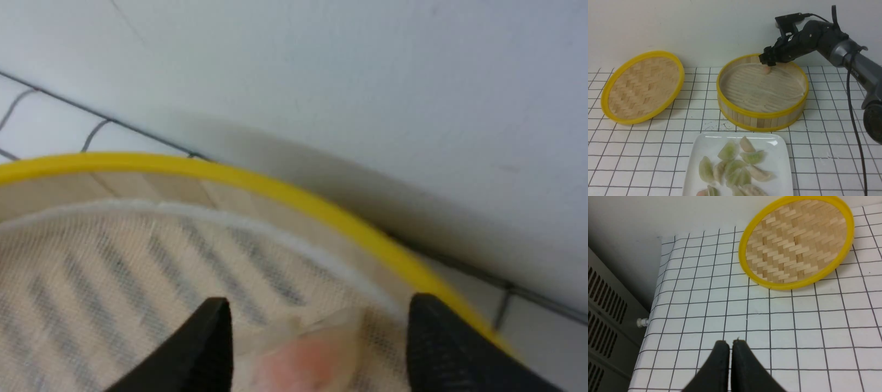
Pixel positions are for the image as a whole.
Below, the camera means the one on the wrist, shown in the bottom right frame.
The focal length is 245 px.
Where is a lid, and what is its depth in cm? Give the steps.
Position in the image: (796, 242)
Endpoints: (739, 243), (852, 243)
Apparent size = 852 - 739 = 113 px
Physical size ~ 26.3 cm
Distance from the camera = focal length * physical size / apparent size = 245 * 26.3 / 113 = 57.0 cm
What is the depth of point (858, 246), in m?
0.566
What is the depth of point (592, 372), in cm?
62.8
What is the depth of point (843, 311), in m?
0.481
